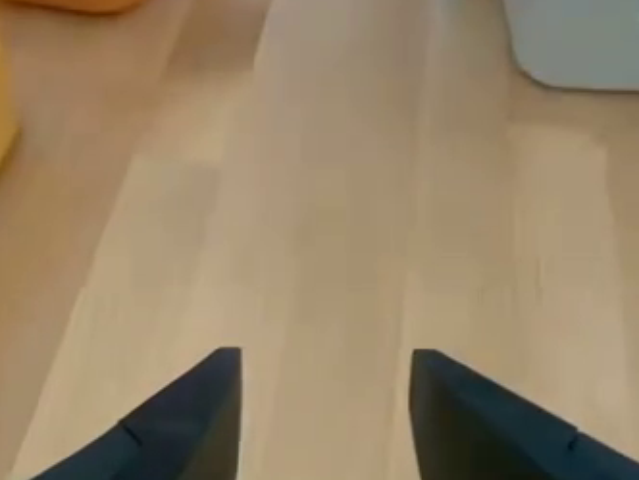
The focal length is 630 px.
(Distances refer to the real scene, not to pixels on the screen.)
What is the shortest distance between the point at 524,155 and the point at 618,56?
0.215 feet

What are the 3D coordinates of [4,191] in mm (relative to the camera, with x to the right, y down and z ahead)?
(-151, -23, 286)

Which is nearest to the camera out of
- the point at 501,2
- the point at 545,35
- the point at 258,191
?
the point at 258,191

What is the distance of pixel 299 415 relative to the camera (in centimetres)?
24.1

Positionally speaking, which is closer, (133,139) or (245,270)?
(245,270)

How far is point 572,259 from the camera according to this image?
29.1cm

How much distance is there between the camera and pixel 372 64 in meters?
0.350

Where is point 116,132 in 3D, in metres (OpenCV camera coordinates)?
(-0.104, -0.055, 0.311)

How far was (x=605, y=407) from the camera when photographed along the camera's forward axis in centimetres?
25.4

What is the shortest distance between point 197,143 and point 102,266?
0.081m

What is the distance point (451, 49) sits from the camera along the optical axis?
14.24 inches

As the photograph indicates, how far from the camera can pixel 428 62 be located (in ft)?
1.161

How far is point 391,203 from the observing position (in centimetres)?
30.0

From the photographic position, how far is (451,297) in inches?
10.83

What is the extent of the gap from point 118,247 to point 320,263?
91mm

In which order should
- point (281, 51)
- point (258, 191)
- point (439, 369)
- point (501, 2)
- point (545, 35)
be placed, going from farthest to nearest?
point (501, 2) → point (281, 51) → point (545, 35) → point (258, 191) → point (439, 369)

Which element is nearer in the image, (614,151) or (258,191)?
(258,191)

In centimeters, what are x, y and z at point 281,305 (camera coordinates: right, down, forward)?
(-1.7, 2.8, 26.6)

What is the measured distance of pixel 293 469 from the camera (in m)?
0.230

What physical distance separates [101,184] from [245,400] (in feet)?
0.421

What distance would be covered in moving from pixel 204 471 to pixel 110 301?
199 millimetres

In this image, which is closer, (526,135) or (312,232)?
(312,232)

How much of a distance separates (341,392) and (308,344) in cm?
2.4
